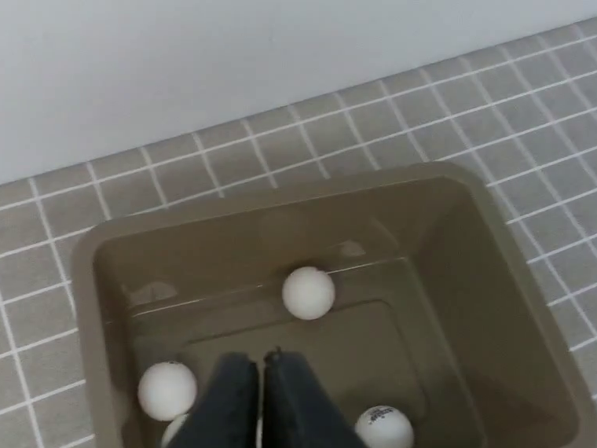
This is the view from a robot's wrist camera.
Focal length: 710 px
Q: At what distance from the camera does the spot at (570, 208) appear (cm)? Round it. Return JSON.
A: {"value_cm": 68}
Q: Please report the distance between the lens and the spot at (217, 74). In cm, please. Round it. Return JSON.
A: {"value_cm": 58}
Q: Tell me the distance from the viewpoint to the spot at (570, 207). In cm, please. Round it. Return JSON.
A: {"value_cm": 68}
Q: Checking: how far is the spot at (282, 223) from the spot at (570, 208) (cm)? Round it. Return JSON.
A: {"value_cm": 31}
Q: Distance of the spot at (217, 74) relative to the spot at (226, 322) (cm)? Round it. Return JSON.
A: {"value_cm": 20}
